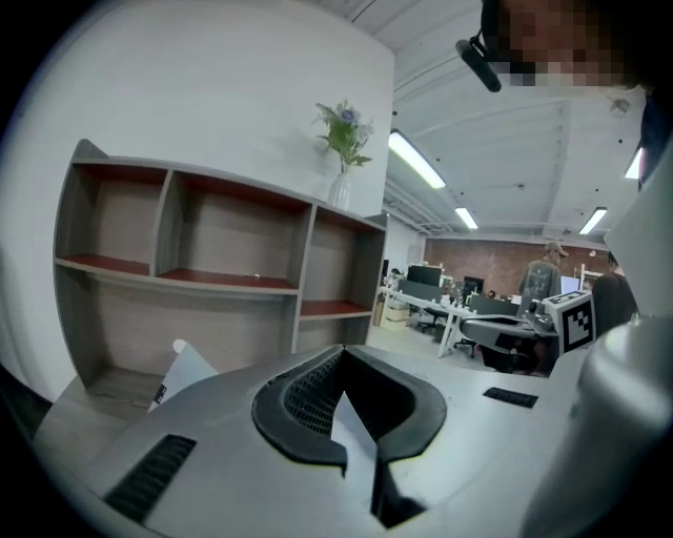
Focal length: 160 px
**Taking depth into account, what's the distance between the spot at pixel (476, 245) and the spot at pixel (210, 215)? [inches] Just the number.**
209.7

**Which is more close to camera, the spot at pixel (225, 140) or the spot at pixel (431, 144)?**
spot at pixel (225, 140)

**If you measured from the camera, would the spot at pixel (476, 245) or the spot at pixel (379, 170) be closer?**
spot at pixel (379, 170)

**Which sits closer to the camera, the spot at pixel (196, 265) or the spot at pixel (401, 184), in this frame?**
spot at pixel (196, 265)

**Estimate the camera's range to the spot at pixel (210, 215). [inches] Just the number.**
13.1

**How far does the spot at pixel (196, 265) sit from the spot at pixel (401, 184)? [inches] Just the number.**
130.8

